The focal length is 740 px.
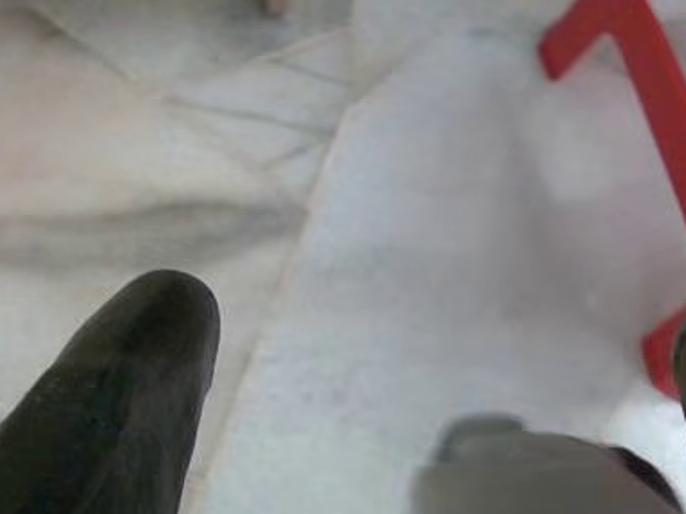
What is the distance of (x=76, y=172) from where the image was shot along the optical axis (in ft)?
1.979

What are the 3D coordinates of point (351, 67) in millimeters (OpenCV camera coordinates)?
(8, -159, 635)

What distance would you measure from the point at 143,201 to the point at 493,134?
290 mm

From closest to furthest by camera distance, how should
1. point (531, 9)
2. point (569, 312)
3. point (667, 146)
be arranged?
point (667, 146), point (569, 312), point (531, 9)

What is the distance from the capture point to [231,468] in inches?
20.91

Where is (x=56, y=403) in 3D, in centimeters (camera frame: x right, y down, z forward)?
(-2.5, 1.3, 6.7)

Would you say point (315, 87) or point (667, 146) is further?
point (315, 87)

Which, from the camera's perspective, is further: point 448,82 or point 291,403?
point 448,82

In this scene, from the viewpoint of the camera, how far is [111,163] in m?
0.606

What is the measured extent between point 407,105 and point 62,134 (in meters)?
0.279

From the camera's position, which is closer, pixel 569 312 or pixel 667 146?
pixel 667 146

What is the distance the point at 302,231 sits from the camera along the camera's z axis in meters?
0.590

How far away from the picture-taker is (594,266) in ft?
1.920

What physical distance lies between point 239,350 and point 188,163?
0.159m

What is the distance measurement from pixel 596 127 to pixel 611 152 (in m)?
0.026

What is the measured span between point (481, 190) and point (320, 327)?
0.174 m

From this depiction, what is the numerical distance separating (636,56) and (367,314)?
272 millimetres

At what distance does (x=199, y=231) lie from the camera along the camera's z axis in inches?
23.17

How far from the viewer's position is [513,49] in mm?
645

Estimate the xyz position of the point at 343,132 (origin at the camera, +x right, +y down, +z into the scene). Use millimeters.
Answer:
(1, -101, 616)

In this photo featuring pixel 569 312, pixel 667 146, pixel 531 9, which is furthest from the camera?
pixel 531 9

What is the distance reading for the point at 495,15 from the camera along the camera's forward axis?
2.150ft

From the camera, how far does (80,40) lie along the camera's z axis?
25.04 inches
